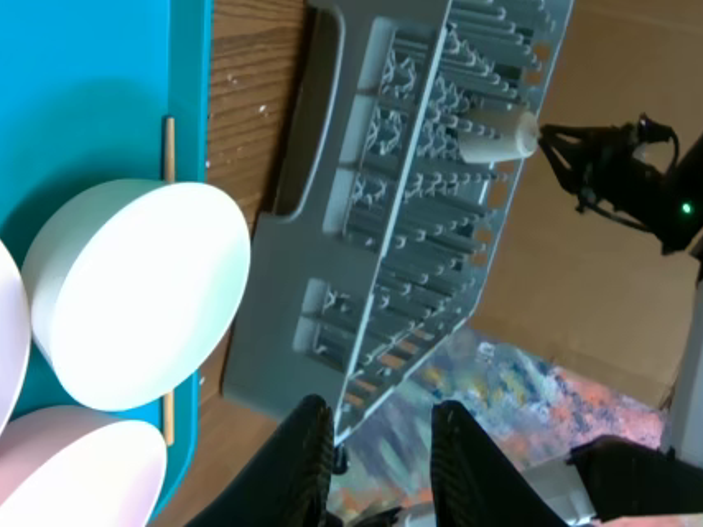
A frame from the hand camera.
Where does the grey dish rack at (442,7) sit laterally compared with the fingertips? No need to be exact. 4cm right
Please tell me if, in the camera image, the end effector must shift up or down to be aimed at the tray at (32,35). up
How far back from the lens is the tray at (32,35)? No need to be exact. 22cm
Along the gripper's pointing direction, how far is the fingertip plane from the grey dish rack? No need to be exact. 28cm
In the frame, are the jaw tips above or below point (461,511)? above
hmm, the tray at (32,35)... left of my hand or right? left
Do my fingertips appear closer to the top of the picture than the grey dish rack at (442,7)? no
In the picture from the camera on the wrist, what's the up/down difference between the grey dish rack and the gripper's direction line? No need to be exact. 5cm up
